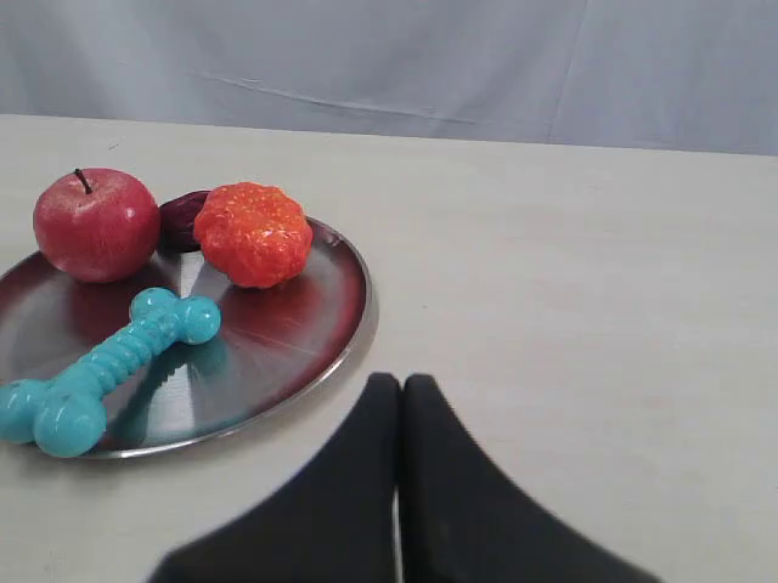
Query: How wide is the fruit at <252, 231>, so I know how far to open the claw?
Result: 8.4 centimeters.
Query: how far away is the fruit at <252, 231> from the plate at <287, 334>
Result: 7.4 centimeters.
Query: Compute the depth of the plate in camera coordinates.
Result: 39.5 centimeters.
